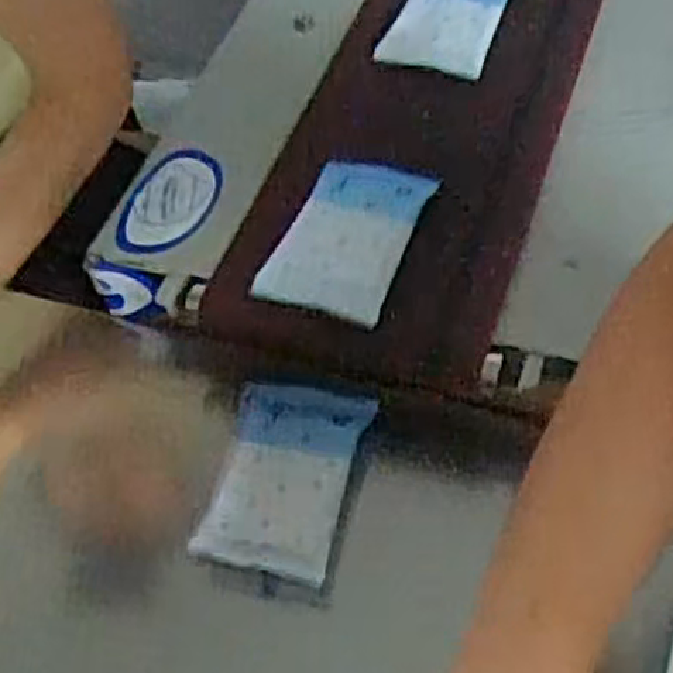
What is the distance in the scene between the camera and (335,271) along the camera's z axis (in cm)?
68.5

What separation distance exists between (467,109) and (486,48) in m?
0.053

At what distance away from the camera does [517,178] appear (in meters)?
0.888

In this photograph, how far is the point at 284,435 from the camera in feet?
2.324

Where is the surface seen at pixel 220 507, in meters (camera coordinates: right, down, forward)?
(-0.073, 0.109, 0.681)

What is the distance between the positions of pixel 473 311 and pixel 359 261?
126 mm

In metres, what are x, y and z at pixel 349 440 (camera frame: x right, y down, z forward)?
(0.010, 0.068, 0.684)

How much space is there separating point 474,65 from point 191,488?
56.3 centimetres

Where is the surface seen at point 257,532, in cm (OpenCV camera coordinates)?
(-4.8, 12.4, 67.0)

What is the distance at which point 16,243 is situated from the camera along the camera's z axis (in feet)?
2.721

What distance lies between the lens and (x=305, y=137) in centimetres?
83.8

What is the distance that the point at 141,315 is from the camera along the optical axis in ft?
2.658

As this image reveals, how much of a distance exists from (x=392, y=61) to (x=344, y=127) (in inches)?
2.69

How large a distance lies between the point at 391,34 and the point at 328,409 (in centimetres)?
32.1

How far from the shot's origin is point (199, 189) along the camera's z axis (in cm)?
77.3

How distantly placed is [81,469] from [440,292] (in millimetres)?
490

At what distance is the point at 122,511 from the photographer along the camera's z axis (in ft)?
3.708

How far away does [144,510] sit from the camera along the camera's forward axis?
113.3cm
